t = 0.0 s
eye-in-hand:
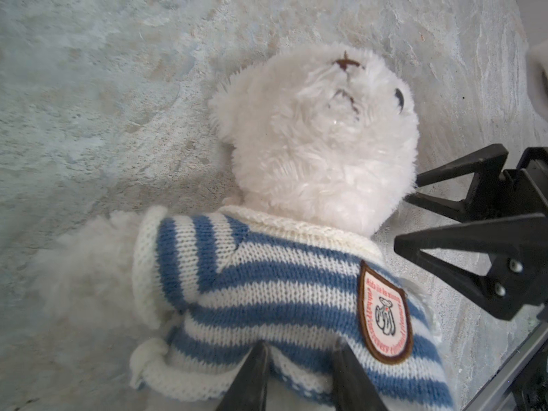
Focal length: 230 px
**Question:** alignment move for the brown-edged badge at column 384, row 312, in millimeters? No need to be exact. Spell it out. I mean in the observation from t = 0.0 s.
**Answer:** Right: thirty-nine millimetres, then up: six millimetres

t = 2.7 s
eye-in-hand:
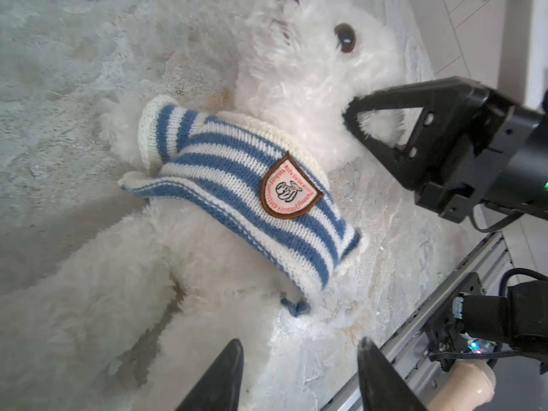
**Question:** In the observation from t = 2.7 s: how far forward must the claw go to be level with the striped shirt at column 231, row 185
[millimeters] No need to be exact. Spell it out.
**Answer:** Sixty millimetres

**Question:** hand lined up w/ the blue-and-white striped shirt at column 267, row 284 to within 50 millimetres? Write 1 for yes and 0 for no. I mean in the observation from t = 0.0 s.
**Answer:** 1

